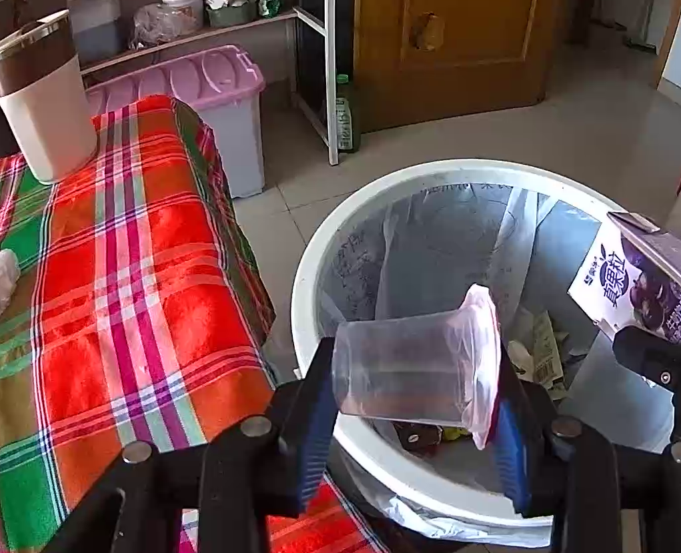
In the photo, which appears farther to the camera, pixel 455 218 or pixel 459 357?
pixel 455 218

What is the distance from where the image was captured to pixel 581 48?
203.2cm

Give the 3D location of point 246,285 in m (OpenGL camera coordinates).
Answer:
(-0.062, -0.007, -0.265)

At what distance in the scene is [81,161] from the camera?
30.4 centimetres

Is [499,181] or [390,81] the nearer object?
[499,181]

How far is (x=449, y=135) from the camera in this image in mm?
1236

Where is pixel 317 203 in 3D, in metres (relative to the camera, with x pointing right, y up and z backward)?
(-0.059, 0.183, -1.035)

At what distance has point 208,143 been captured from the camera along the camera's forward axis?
1.461 feet

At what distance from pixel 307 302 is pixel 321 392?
108 millimetres

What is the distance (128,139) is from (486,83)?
1262 mm

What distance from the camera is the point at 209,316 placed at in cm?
20.3

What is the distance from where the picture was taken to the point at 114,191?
0.28 metres

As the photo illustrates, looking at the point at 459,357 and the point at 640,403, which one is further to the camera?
the point at 640,403

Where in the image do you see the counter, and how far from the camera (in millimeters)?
(148, 251), 236 millimeters

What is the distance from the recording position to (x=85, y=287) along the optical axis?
0.718 feet

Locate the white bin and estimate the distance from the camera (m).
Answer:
(308,277), 0.216 m

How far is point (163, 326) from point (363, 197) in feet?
0.47

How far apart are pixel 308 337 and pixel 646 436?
187 mm

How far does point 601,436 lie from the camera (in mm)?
66

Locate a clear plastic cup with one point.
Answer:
(415, 371)
